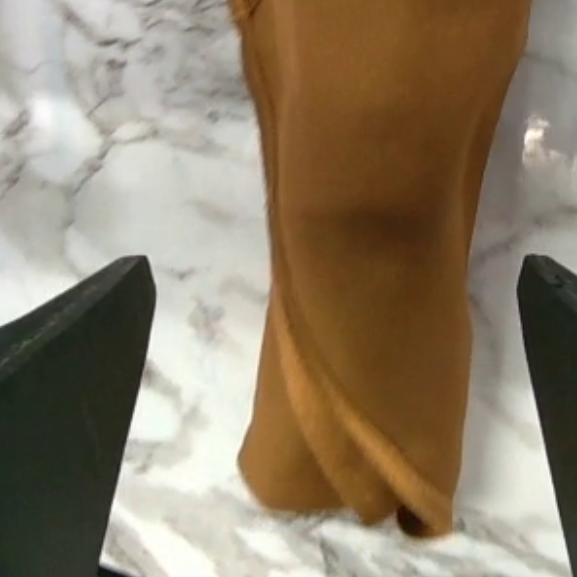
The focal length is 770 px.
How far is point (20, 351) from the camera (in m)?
0.098
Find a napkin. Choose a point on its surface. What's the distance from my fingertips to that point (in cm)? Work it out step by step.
Where the fingertips would meet: pixel (332, 277), depth ≈ 14.9 cm
Napkin: pixel (398, 94), depth ≈ 16.1 cm
Forward = object depth - fingertip depth = 16.1 - 14.9 = 1.2 cm
Right of the fingertips ≈ 1.3 cm
Down from the fingertips ≈ -3.7 cm
Total distance = sqrt(forward^2 + right^2 + down^2) = sqrt(1.2^2 + 1.3^2 + (-3.7)^2) = 4.1 cm
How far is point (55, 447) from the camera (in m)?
0.104
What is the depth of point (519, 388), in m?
0.218
